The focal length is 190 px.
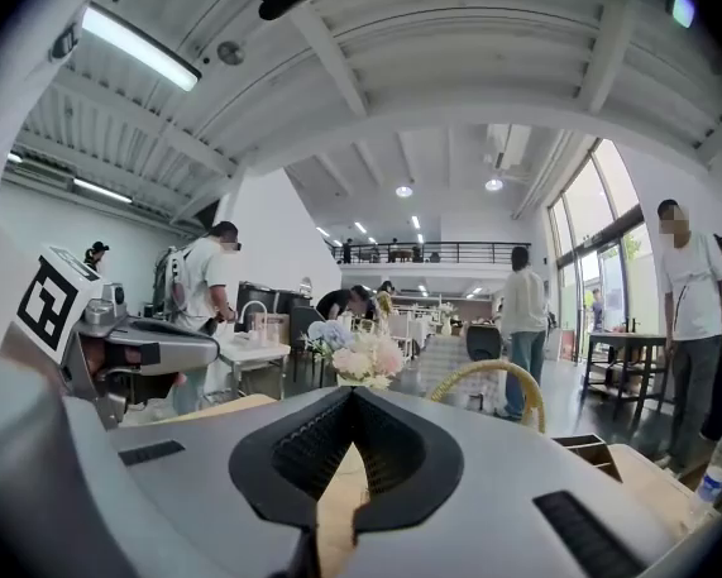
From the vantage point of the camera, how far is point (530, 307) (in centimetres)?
122.0

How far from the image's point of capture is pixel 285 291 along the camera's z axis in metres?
2.725

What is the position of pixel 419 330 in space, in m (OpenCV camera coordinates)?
(0.990, 0.709, 3.130)

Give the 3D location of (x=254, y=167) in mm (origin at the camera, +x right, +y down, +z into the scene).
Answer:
(-1153, -1333, 1722)

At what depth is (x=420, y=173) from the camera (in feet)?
15.076

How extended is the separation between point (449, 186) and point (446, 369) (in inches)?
207.99

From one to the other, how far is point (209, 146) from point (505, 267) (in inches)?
252.27

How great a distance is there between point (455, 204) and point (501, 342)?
16.286ft

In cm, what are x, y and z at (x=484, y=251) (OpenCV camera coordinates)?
(354.2, -109.4, 487.0)

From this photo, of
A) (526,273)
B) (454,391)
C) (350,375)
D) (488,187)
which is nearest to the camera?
(350,375)

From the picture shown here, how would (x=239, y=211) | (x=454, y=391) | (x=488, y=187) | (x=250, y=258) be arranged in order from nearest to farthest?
(x=454, y=391) < (x=239, y=211) < (x=250, y=258) < (x=488, y=187)

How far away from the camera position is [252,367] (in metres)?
1.152

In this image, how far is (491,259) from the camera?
4.775 m

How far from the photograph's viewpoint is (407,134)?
3.495m

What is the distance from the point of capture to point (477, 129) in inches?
112.54

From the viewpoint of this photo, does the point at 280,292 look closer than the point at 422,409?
No

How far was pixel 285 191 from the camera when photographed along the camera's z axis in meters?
2.944

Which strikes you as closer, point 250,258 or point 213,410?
point 213,410

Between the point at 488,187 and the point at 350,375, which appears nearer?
the point at 350,375

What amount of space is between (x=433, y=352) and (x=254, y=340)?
5.093ft

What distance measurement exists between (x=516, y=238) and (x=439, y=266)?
2.435 metres

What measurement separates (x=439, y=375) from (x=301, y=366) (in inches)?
62.72

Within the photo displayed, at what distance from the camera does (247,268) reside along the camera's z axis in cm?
223.9
